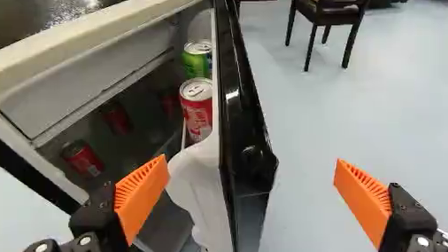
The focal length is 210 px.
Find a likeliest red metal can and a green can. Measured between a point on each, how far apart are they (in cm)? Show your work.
Likeliest red metal can: at (79, 154), depth ≈ 48.5 cm
Green can: at (196, 55), depth ≈ 44.6 cm
Difference in the image plane ≈ 35.9 cm
Depth difference = 48.5 - 44.6 = 3.9 cm
Straight-line distance = √(difference in the image plane² + depth difference²) = √(35.9² + 3.9²) = 36.1 cm
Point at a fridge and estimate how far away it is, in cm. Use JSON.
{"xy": [88, 74], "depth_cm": 36.0}
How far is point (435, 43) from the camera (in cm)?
210.9
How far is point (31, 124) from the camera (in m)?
0.307
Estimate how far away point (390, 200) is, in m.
0.121
